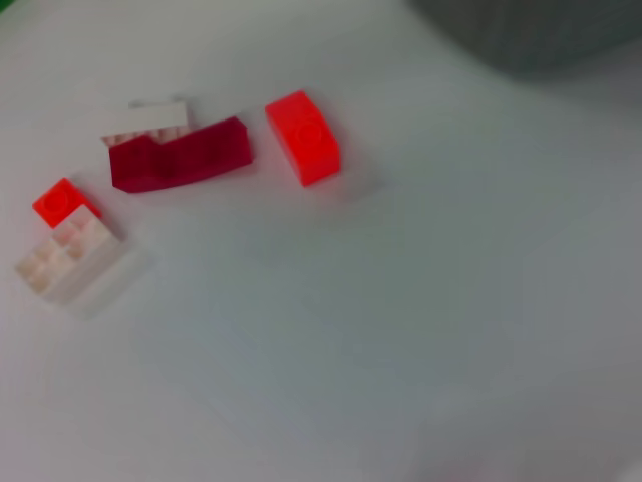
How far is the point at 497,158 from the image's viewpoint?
0.742ft

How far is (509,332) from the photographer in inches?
8.15

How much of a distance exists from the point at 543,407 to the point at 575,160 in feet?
0.29

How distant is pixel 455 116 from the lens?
0.23 meters

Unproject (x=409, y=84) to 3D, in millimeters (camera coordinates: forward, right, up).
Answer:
(236, 32, 61)

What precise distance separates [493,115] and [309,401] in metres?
0.12

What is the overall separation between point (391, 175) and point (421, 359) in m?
0.07

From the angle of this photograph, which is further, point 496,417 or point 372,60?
point 372,60

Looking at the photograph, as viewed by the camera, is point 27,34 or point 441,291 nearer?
point 441,291

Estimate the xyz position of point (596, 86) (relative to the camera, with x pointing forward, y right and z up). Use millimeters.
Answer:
(233, 102, 59)

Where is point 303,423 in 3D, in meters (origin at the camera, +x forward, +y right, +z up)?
(0.201, -0.008, -0.059)

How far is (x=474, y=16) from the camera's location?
20.8 cm

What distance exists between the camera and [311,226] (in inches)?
8.70

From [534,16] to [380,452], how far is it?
0.15m

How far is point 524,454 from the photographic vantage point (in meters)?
0.20

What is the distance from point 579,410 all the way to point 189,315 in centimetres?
13.4

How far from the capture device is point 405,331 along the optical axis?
0.685ft

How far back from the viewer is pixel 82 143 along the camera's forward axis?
23.3 cm

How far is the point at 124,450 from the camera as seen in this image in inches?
7.90

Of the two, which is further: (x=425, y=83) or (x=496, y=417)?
(x=425, y=83)

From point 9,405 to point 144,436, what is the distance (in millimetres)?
48
